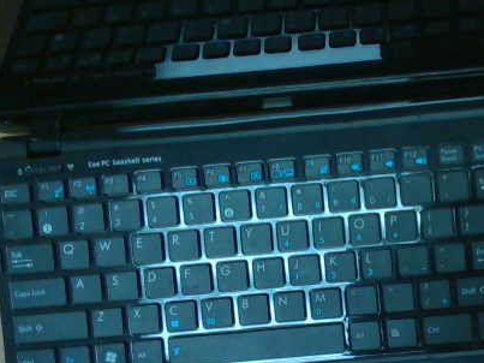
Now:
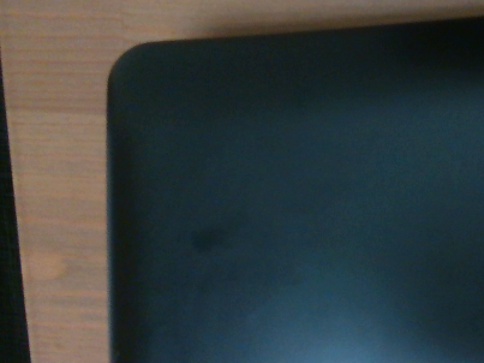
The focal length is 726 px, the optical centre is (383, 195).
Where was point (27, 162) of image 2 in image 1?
out of view
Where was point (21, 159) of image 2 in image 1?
out of view
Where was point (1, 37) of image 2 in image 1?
out of view
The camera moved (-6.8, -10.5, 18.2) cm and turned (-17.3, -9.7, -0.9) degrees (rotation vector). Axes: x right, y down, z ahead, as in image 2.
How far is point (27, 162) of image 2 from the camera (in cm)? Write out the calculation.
In image 1: out of view, so can't triangulate
Estimated depth ≈ 23.4 cm
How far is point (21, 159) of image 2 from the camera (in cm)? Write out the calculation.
In image 1: out of view, so can't triangulate
Estimated depth ≈ 23.4 cm
